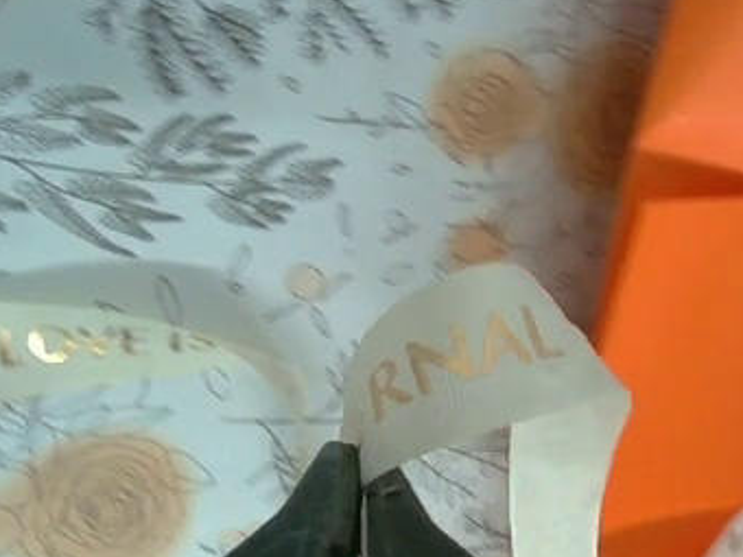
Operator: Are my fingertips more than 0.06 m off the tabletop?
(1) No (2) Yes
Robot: (2) Yes
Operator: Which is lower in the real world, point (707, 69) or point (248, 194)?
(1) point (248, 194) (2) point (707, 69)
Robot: (1) point (248, 194)
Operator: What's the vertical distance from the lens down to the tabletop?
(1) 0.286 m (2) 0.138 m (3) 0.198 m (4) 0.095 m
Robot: (3) 0.198 m
